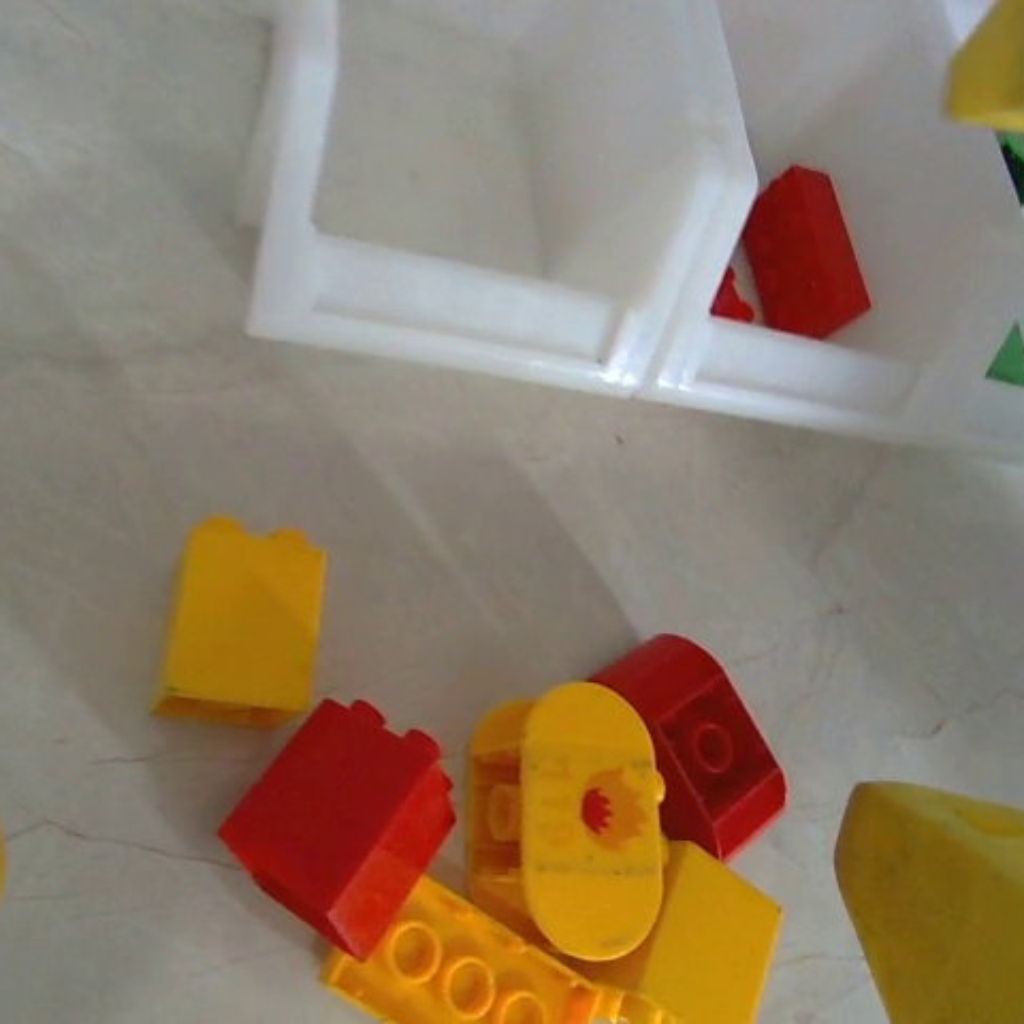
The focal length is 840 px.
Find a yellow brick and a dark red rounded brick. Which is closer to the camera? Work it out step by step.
Yellow brick: at (242, 619), depth ≈ 18.5 cm
Dark red rounded brick: at (700, 737), depth ≈ 23.3 cm
Comparison: 18.5 < 23.3
Closer to the camera: yellow brick
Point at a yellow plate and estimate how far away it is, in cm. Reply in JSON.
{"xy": [466, 982], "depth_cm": 19.6}
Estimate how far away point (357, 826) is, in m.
0.171
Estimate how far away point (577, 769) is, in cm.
20.2
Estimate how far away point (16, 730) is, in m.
0.189
